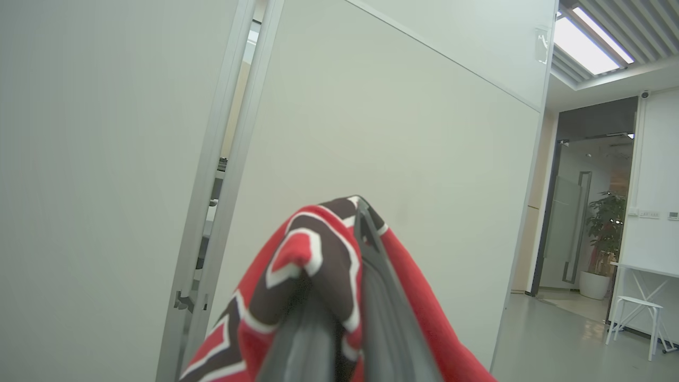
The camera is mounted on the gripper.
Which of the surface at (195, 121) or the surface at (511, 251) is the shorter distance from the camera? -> The surface at (195, 121)
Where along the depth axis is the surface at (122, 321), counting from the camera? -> 19.3 inches
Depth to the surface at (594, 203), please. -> 129.9 inches
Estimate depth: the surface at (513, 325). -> 80.2 inches
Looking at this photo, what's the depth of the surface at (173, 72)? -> 20.0 inches
